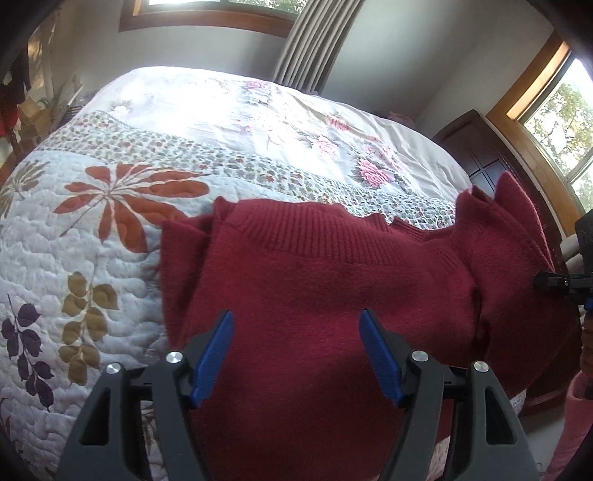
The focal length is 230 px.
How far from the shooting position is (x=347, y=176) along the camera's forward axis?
0.676 m

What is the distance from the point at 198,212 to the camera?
8.11 inches

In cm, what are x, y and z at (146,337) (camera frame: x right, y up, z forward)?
(-11.8, -6.8, 14.2)

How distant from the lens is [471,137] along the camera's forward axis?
39.15 inches

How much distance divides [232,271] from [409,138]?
3.758ft

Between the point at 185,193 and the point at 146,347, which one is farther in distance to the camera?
the point at 185,193

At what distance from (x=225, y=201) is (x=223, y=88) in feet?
2.829

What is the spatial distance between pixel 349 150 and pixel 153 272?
2.552 feet

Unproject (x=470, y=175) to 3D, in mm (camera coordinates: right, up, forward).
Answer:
(1020, 452, 988)

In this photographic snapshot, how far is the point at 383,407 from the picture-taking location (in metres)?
0.121

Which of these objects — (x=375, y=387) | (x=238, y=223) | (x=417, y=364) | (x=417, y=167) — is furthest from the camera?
(x=417, y=167)

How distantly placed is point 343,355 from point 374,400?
0.041 metres

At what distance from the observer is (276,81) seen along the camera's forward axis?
4.191 feet

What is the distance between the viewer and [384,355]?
80 millimetres

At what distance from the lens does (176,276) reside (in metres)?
0.158

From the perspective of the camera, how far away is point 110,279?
0.143 meters

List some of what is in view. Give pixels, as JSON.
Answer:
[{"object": "quilt", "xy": [73, 252]}]

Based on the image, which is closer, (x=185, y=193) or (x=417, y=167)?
(x=185, y=193)
